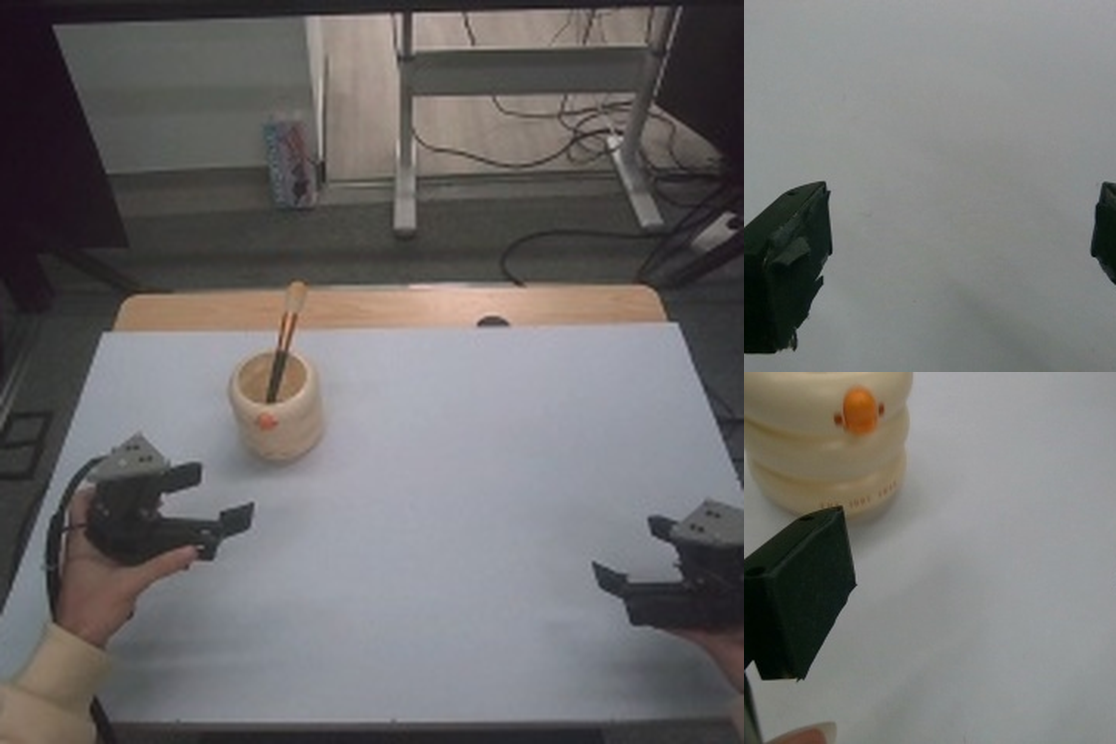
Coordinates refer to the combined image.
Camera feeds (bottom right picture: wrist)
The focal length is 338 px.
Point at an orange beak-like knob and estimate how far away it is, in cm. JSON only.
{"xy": [859, 409], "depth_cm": 15.4}
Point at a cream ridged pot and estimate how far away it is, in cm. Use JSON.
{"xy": [822, 445], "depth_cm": 16.2}
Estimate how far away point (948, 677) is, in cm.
18.6
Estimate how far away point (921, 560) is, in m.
0.226
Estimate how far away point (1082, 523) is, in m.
0.275
